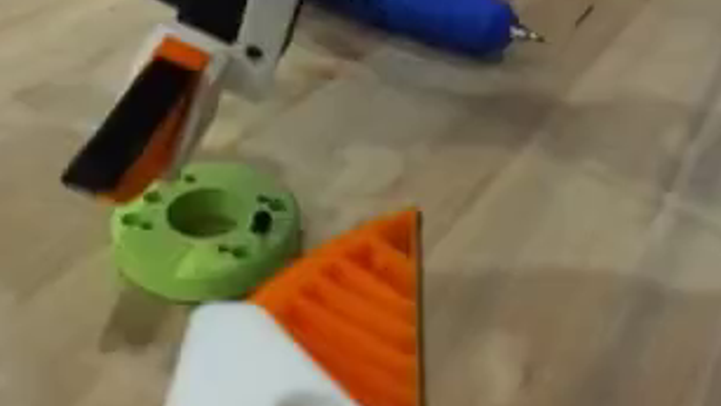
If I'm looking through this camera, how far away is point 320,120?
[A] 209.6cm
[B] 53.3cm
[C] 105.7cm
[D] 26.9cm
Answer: B
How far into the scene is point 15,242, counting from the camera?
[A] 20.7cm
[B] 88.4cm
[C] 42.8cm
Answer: C
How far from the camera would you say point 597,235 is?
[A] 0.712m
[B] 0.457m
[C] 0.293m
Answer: B
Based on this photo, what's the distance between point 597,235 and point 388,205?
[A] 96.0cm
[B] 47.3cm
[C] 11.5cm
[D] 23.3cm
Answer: C
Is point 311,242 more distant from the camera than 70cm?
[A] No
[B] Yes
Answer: A
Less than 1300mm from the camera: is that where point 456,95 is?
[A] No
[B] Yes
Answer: B
